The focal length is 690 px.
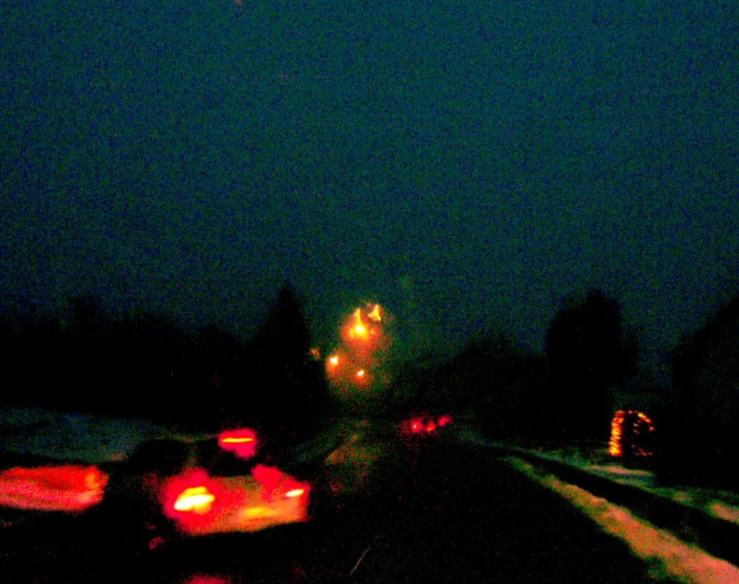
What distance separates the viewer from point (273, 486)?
8.29m

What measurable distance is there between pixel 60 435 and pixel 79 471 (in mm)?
4387

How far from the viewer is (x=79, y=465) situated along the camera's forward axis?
1467 centimetres

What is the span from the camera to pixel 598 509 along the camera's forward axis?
33.8 ft

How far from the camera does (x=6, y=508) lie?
12.1m

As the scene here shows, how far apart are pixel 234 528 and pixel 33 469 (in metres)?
9.05

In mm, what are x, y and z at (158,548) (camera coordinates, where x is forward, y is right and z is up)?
(8072, -2372, -2920)

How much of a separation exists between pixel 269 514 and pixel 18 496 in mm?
7154

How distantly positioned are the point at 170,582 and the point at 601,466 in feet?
51.6

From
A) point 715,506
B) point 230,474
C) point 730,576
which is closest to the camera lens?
point 730,576

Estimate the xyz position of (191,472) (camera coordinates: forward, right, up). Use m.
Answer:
(8.15, -1.98, -2.07)

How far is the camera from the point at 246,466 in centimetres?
824

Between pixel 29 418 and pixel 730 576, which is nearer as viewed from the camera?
pixel 730 576

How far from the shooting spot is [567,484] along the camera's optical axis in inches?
537

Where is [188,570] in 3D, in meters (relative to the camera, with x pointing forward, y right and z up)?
(7.56, -1.93, -3.00)

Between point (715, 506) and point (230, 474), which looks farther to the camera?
point (715, 506)

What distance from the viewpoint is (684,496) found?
11.6 m

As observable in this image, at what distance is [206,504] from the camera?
25.9 ft

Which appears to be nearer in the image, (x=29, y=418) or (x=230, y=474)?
(x=230, y=474)

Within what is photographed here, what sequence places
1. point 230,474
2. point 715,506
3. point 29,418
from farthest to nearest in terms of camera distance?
point 29,418 → point 715,506 → point 230,474

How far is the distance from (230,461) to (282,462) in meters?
0.59

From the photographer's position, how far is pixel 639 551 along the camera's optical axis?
284 inches

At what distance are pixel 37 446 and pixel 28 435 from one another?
0.94 m
